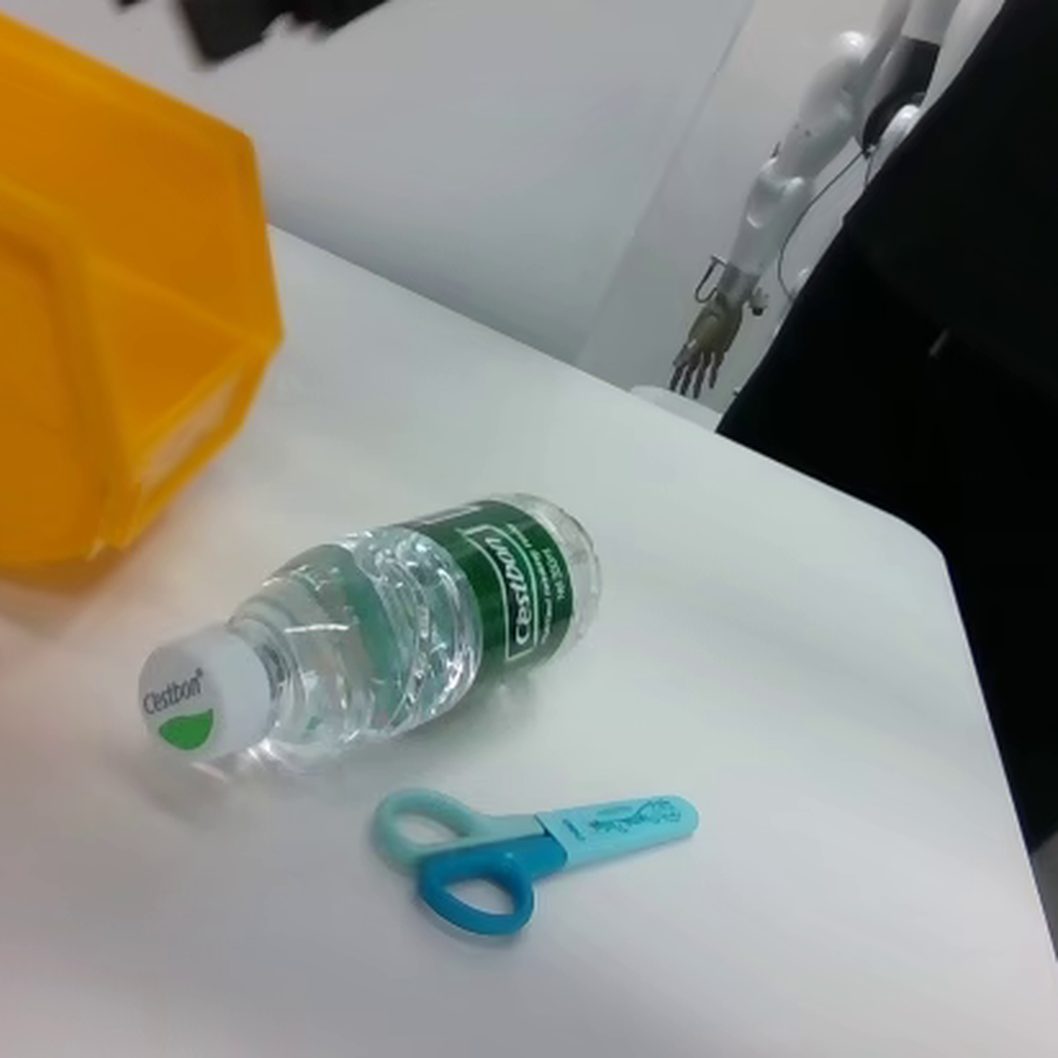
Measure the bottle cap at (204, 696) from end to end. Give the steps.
Physical size ≈ 3.2 cm
Edges: (146, 718), (266, 674)
Size in pixels = √((266 - 146)² + (718 - 674)²) = 128 px
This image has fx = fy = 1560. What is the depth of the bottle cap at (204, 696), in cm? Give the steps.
Depth = focal length × physical size / size in pixels = 1560 × 3.2 / 128 = 39.0 cm
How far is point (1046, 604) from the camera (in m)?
1.01
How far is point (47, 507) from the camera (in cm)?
43.5
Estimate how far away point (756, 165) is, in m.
2.49
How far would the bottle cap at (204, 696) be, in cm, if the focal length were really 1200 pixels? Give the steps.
Depth = focal length × physical size / size in pixels = 1200 × 3.2 / 128 = 30.0 cm
